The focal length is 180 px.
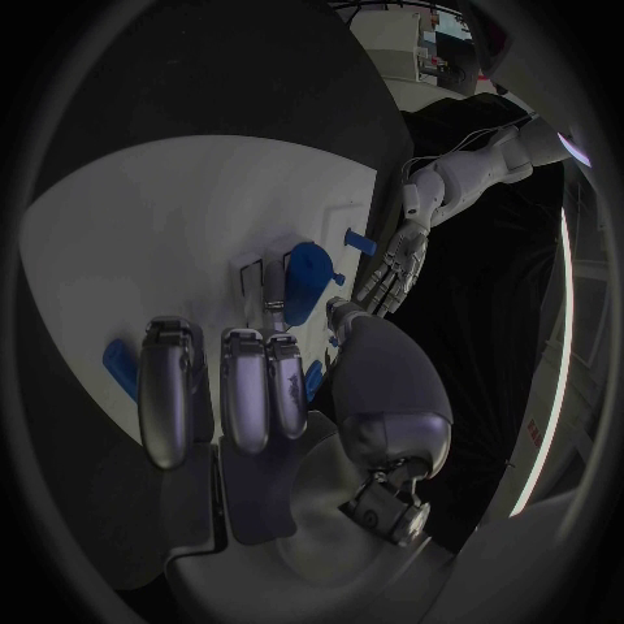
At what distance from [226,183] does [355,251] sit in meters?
0.23

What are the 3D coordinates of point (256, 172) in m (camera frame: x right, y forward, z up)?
(-0.032, 0.094, 0.070)

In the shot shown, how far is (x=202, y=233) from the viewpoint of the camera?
0.266 ft

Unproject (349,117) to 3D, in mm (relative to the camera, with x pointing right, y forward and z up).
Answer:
(44, 141, 166)

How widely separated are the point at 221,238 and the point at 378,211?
33.2 centimetres

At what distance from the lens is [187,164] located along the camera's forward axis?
61 mm

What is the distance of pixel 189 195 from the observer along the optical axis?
0.222 ft

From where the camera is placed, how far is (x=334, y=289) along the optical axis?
0.860 ft

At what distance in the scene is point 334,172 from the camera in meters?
0.16

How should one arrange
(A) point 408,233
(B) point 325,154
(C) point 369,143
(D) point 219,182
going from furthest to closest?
(A) point 408,233 → (C) point 369,143 → (B) point 325,154 → (D) point 219,182

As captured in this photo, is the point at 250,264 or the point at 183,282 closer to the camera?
the point at 183,282

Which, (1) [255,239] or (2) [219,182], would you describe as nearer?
(2) [219,182]

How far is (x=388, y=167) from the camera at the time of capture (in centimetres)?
28.7

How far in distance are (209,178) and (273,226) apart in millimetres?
56

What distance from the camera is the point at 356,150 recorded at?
0.572 feet

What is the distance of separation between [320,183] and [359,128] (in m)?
0.10

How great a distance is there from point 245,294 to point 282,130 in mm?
95

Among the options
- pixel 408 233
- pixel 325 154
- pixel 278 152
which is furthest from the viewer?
pixel 408 233

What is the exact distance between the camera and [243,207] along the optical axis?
0.10m

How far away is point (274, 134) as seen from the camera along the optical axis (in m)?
0.09

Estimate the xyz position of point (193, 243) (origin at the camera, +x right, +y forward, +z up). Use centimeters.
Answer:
(-6.1, 7.9, 2.9)

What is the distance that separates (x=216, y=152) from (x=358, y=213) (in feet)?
0.69

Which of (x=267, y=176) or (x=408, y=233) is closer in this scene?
(x=267, y=176)
